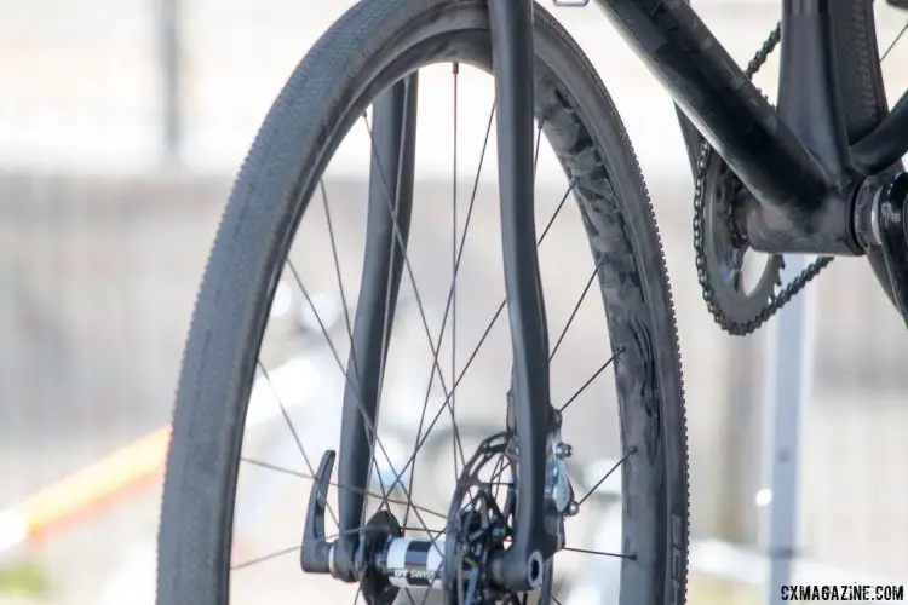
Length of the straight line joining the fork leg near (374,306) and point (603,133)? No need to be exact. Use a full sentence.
Taking depth into account, the fork leg near (374,306) and point (603,133) are 0.2 m apart.
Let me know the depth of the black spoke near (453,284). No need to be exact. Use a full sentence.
Relative to the camera, the black spoke near (453,284) sits at a depth of 1.3 m.
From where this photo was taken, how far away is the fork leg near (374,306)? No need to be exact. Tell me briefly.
The depth at the fork leg near (374,306) is 1.3 m.
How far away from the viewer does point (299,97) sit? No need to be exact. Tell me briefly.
The depth of point (299,97) is 1.1 m.
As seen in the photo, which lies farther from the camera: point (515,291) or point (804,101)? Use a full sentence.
Between point (804,101) and point (515,291), the one that lies farther from the camera is point (804,101).
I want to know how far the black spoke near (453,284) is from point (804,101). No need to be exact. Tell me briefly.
Straight-line distance, the black spoke near (453,284) to point (804,101): 0.3 m.
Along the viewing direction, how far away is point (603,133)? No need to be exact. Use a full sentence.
From the viewpoint of this photo, point (603,133) is 1.3 m away.
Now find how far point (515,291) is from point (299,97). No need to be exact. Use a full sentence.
Measured point to point, point (299,97) and point (515,291) are 0.2 m apart.
